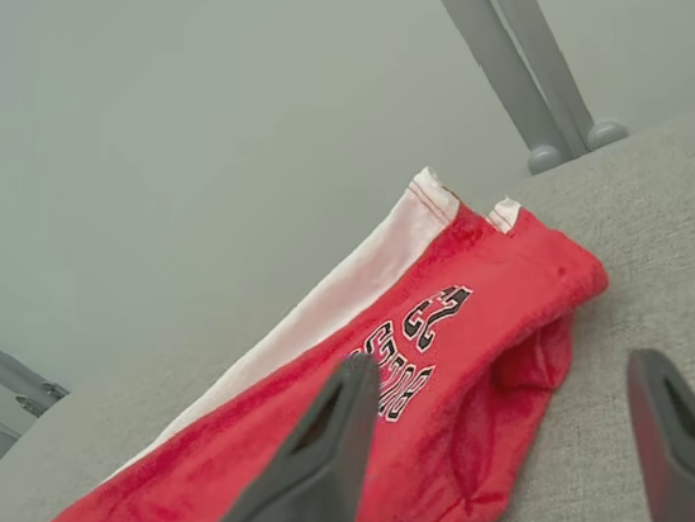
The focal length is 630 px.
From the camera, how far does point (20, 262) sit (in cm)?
102.9

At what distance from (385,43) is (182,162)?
0.30m

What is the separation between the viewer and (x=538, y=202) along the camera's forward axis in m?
0.33

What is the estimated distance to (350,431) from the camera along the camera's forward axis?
0.09 m

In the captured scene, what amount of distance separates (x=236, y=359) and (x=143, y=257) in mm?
573

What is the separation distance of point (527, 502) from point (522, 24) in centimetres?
49.9

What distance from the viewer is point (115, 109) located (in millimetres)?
787

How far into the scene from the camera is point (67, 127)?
827mm

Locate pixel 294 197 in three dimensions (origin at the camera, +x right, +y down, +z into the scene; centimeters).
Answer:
(-6.0, -7.6, 79.5)

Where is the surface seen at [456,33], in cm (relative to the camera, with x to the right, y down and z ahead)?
(10.5, -21.6, 60.5)

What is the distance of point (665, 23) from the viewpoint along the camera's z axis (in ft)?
1.73

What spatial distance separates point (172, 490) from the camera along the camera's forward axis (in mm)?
278

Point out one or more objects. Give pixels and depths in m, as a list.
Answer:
- garment (429, 423): 0.187 m

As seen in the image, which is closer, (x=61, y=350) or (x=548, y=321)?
(x=548, y=321)

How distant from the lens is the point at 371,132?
705 millimetres

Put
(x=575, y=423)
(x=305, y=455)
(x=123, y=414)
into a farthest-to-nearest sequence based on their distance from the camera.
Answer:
(x=123, y=414) > (x=575, y=423) > (x=305, y=455)

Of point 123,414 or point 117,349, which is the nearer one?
point 123,414

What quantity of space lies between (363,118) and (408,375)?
50.1cm
